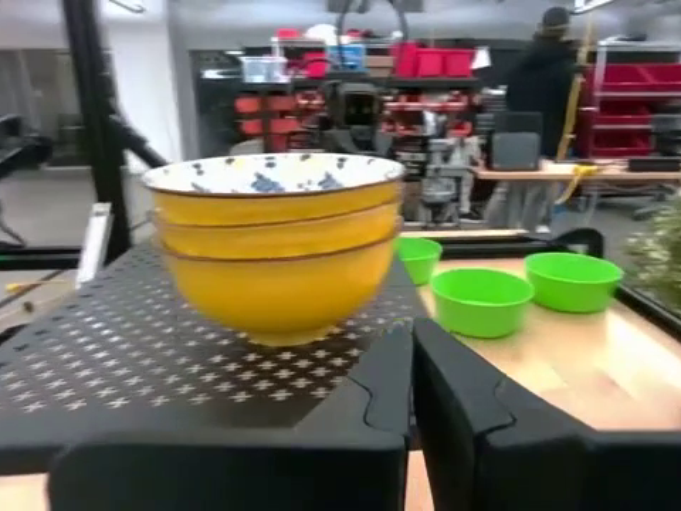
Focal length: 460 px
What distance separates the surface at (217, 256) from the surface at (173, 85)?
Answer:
194.8 inches
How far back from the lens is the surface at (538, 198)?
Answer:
121.1 inches
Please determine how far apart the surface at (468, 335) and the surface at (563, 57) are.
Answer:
117.2 inches
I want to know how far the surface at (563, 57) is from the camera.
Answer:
112.5 inches
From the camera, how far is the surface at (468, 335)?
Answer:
20.9 inches
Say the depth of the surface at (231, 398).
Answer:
7.5 inches
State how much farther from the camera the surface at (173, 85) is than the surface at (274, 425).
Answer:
172.9 inches
